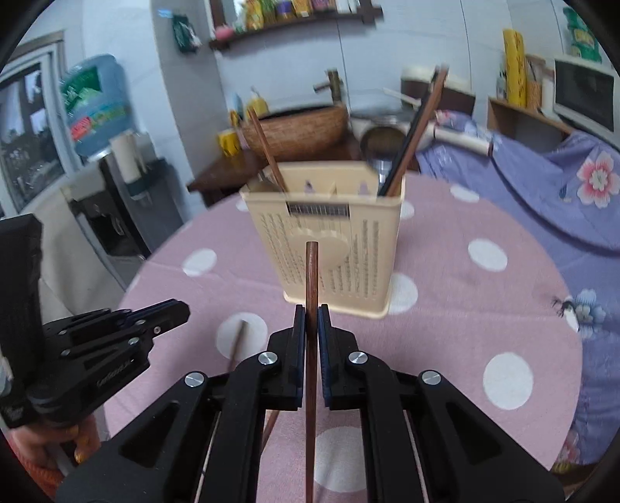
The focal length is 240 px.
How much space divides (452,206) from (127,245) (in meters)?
1.118

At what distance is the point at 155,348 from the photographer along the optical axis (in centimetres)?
26.5

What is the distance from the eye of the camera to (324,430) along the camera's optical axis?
0.173 meters

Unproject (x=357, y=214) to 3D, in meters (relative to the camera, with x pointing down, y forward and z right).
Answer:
(-0.027, 0.176, 0.036)

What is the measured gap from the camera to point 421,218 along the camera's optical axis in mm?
390

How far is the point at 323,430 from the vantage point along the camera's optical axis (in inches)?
6.83

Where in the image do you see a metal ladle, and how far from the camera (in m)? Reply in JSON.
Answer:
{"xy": [382, 149], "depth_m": 0.185}

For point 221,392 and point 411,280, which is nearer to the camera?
point 221,392

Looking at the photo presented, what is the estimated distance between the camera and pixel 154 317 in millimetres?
139

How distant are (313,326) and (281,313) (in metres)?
0.178

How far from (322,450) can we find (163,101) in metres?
1.017

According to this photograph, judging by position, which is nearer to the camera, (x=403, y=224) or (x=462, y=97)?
(x=403, y=224)

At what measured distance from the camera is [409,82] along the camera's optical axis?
64.7 centimetres

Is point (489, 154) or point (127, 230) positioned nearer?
point (489, 154)

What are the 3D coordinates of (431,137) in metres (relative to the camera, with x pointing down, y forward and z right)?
(-0.327, 0.571, 0.352)

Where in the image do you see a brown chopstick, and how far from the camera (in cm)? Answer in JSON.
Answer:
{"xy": [267, 151], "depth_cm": 24.1}

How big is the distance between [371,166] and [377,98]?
0.926 m

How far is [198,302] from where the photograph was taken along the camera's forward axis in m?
0.324

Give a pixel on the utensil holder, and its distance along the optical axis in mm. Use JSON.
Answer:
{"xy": [329, 248], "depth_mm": 211}

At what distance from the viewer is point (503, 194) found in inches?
18.46
